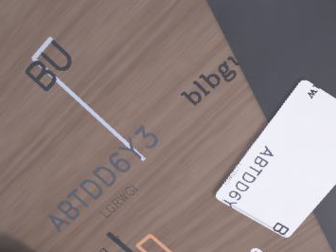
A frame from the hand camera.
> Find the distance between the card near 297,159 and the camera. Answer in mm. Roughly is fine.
About 212 millimeters.
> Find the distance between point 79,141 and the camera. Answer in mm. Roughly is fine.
About 220 millimeters.
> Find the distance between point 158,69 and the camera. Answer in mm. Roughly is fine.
About 201 millimeters.
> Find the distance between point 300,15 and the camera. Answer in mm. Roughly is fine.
About 185 millimeters.
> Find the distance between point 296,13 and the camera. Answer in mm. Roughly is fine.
About 185 millimeters.
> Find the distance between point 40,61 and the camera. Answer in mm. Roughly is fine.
About 204 millimeters.
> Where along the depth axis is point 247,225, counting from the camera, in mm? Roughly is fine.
About 232 millimeters.
